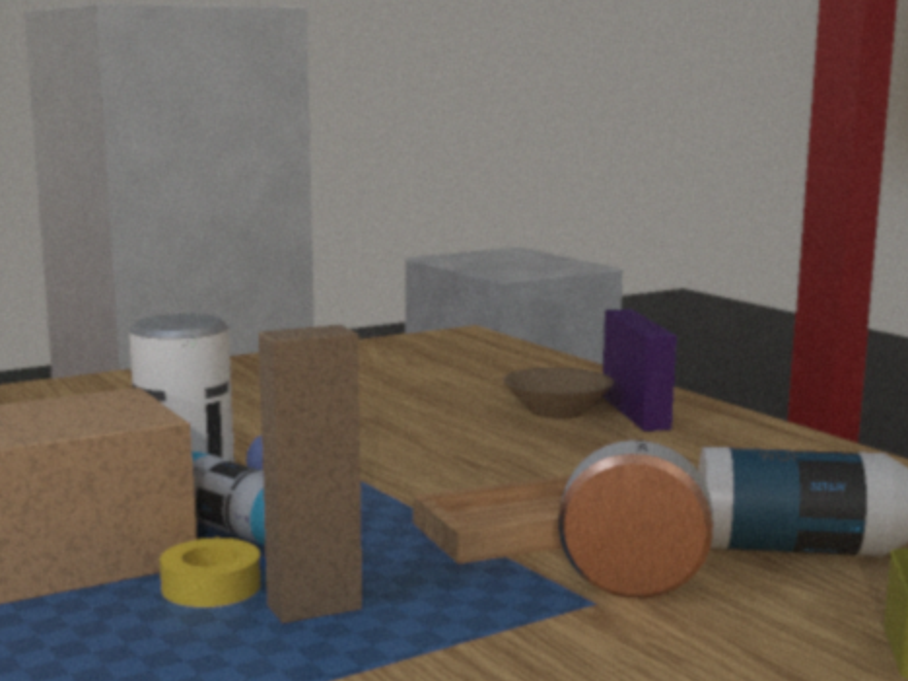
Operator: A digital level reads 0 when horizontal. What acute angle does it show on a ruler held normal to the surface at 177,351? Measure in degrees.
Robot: 0°
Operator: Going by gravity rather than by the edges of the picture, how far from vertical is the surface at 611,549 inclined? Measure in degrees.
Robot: 0°
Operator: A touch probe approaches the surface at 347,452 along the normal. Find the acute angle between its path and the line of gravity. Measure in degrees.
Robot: 90°
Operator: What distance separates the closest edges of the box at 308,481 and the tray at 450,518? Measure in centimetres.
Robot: 8 cm
